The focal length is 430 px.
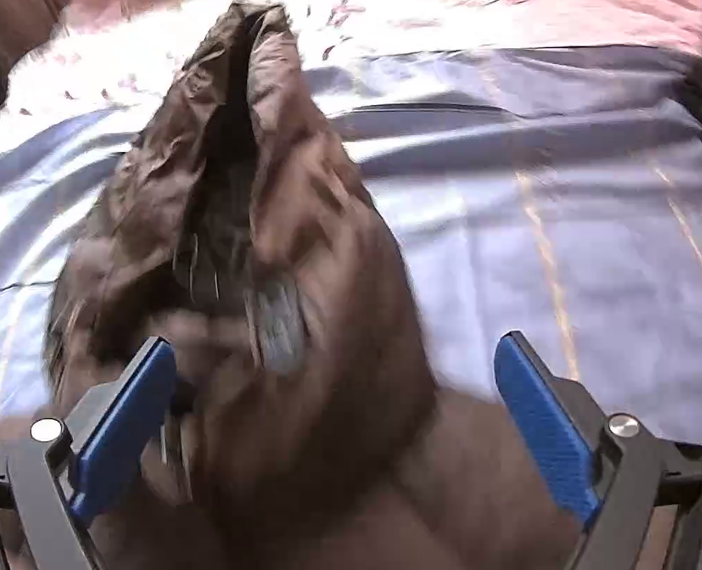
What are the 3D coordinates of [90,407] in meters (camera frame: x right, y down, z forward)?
(-0.060, 0.031, 0.084)

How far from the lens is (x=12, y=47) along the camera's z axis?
3.502ft

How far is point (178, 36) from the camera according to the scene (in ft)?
1.906

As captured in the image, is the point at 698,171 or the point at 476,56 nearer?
the point at 698,171

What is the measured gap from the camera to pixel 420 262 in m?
0.353

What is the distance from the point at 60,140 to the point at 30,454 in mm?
596

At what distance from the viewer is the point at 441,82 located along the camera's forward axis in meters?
0.451

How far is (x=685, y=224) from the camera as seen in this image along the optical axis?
0.339 metres

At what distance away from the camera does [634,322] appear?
0.303 meters

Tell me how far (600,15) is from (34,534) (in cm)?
78.7

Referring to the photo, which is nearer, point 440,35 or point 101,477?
point 101,477

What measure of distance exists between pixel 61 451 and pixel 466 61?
1.785 ft

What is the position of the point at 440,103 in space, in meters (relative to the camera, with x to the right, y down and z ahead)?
(0.100, -0.197, 0.435)

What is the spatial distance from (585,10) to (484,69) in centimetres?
28.3

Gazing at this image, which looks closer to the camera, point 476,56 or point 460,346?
point 460,346

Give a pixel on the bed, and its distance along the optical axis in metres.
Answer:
(520, 156), 0.397 metres

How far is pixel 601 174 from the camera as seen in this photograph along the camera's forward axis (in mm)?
380

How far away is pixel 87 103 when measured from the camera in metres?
0.521
